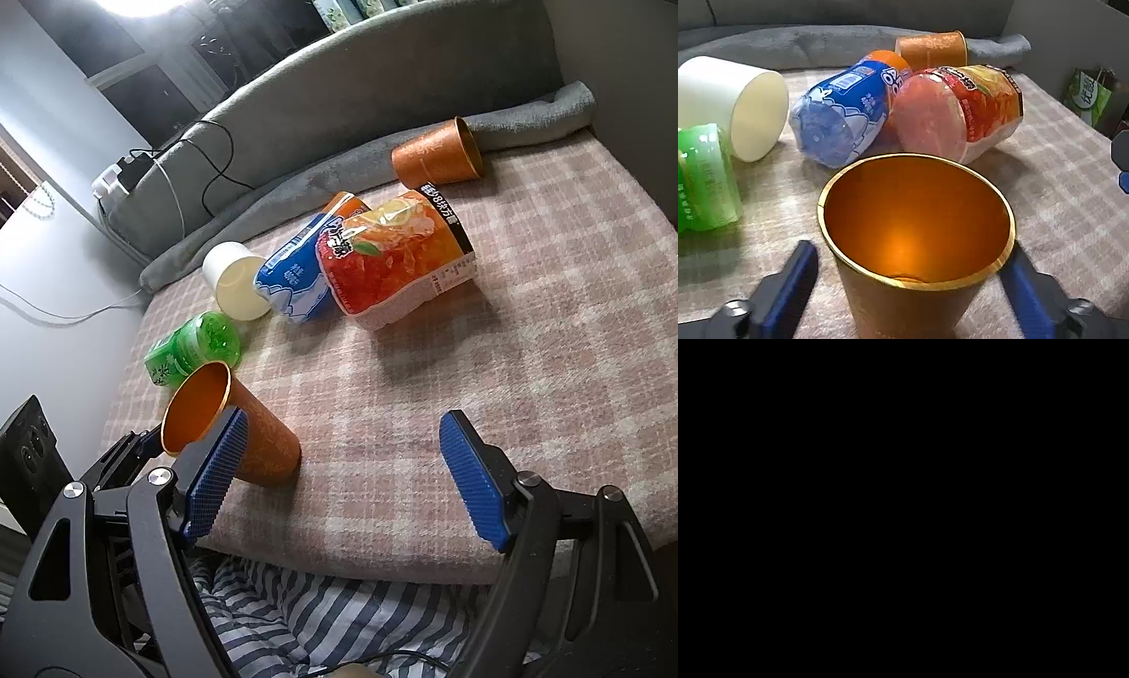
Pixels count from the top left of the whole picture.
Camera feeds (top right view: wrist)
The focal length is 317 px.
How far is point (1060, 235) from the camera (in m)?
0.233
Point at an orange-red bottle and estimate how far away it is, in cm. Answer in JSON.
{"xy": [961, 110], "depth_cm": 21.8}
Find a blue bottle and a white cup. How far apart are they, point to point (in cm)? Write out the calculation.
Blue bottle: at (843, 113), depth ≈ 21.4 cm
White cup: at (729, 108), depth ≈ 19.0 cm
Gap in the image plane ≈ 7.7 cm
Depth gap = 21.4 − 19.0 = 2.4 cm
Distance = √(gap in the image plane² + depth gap²) = √(7.7² + 2.4²) = 8.1 cm
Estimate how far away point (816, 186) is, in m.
0.232
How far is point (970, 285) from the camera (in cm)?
8.8
